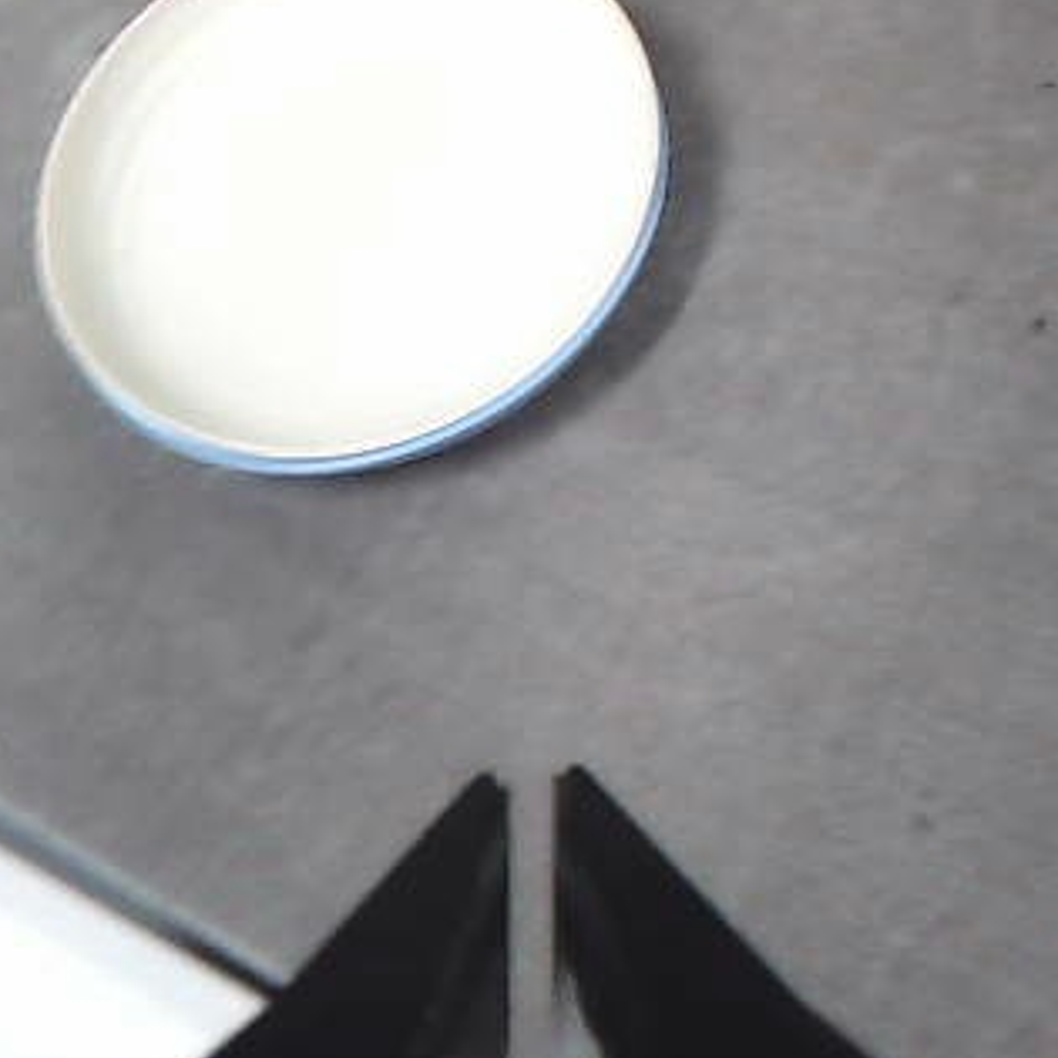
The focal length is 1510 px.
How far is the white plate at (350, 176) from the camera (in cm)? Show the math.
Real span ≈ 20.5 cm
Opposite edges: (41, 296), (659, 90)
Apparent span = √((659 − 41)² + (296 − 90)²) = 651 px
Distance from the camera = focal length × real span ÷ apparent span = 1510 × 20.5 ÷ 651 = 47.5 cm
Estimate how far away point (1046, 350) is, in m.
0.432
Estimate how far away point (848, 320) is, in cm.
45.1
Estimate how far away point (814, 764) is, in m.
0.391
